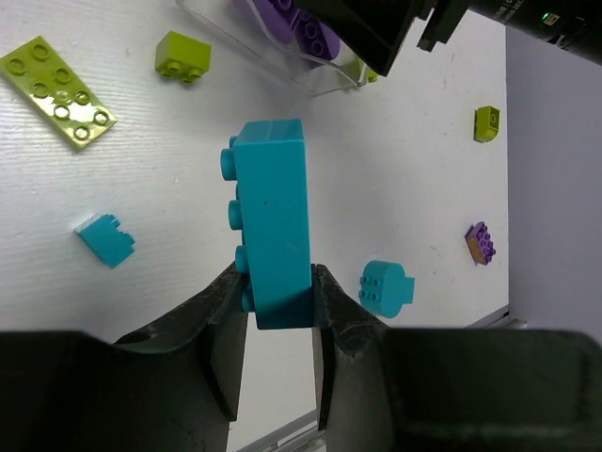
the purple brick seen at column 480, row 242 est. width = 37 millimeters.
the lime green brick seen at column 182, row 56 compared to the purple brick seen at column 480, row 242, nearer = The lime green brick.
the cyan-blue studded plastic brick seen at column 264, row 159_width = 24 millimeters.
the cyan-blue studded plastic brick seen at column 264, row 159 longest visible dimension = 70 millimeters.
